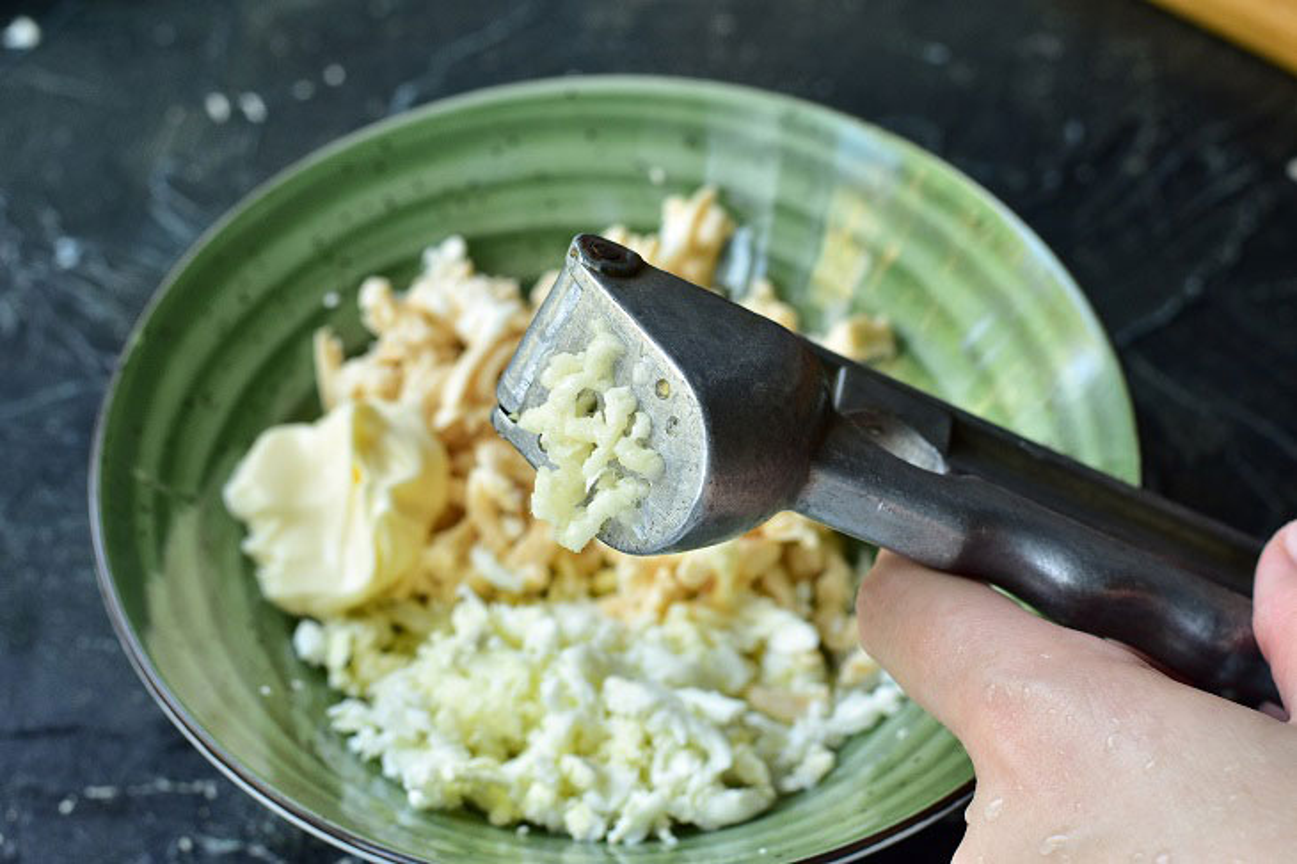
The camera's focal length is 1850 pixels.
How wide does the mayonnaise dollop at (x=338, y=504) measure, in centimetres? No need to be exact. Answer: Somewhere near 5 centimetres.
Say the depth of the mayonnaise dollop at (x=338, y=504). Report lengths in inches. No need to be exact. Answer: Around 17 inches.
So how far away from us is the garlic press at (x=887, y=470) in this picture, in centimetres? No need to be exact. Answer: The camera is 33 centimetres from the garlic press at (x=887, y=470).
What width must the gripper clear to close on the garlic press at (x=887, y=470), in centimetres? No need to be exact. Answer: The garlic press at (x=887, y=470): about 3 centimetres.
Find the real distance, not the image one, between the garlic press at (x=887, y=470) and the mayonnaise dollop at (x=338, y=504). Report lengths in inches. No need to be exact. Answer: It's about 6 inches.
